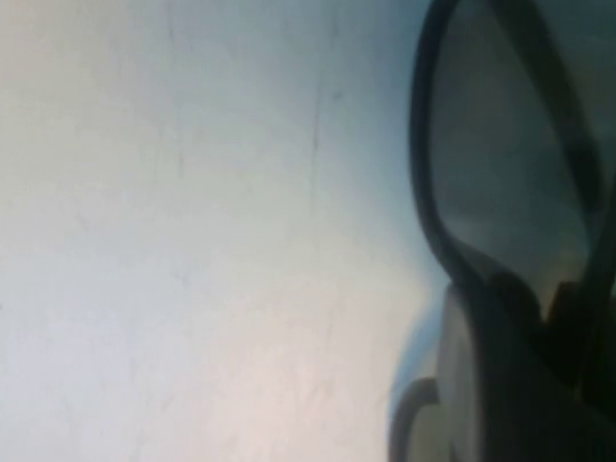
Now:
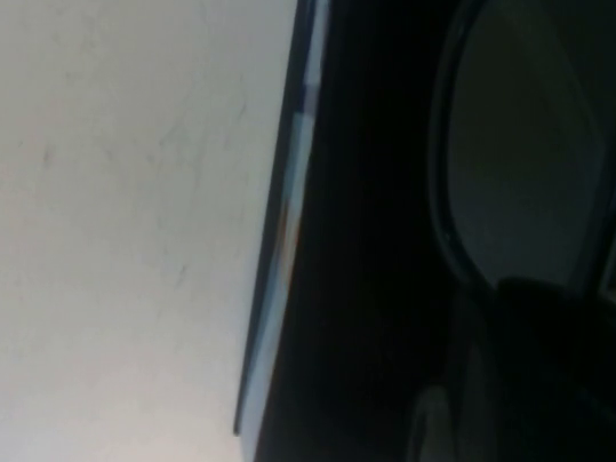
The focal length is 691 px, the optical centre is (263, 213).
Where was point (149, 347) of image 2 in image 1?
out of view
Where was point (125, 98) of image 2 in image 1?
out of view
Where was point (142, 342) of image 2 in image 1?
out of view
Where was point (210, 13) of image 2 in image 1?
out of view
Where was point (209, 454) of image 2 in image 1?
out of view
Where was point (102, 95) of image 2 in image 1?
out of view
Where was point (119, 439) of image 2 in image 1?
out of view
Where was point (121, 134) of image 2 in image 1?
out of view
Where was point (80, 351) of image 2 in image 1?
out of view
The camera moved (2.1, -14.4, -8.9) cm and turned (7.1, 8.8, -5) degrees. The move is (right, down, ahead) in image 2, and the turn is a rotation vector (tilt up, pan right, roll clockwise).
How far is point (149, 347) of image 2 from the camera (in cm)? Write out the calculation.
Same point in image 1: out of view, so can't triangulate
Estimated depth ≈ 20.9 cm
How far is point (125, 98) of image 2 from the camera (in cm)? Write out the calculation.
Same point in image 1: out of view, so can't triangulate
Estimated depth ≈ 20.0 cm
